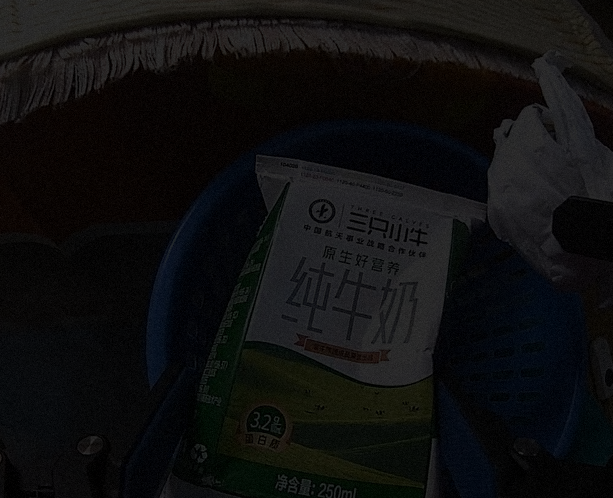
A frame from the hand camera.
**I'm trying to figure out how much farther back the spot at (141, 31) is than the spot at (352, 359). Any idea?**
Approximately 1.3 inches.

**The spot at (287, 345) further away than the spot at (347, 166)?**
No.

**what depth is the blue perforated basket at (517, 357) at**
Approximately 9.3 inches.

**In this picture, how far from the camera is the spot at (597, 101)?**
Approximately 8.3 inches.

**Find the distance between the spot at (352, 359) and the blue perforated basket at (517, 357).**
Approximately 7.7 inches.

